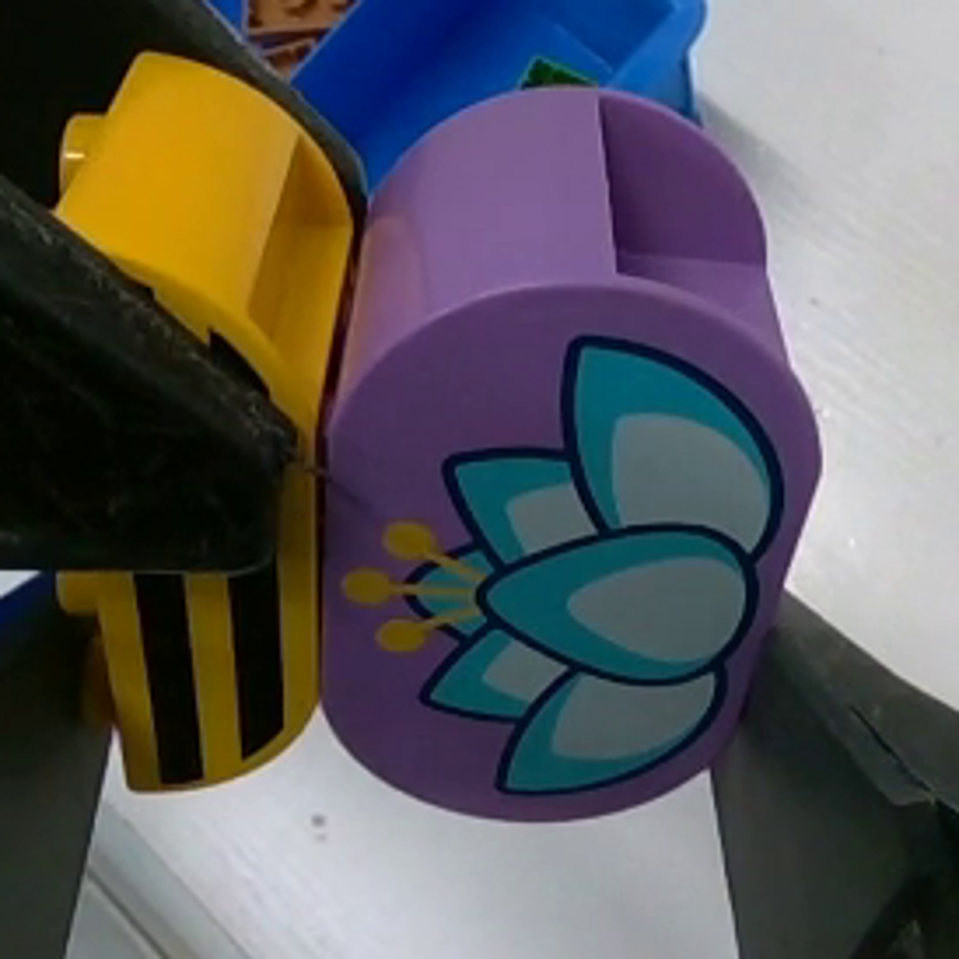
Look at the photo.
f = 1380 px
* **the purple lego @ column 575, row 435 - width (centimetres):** 3.8
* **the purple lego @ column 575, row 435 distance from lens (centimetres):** 10.4
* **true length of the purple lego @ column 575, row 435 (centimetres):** 6.9
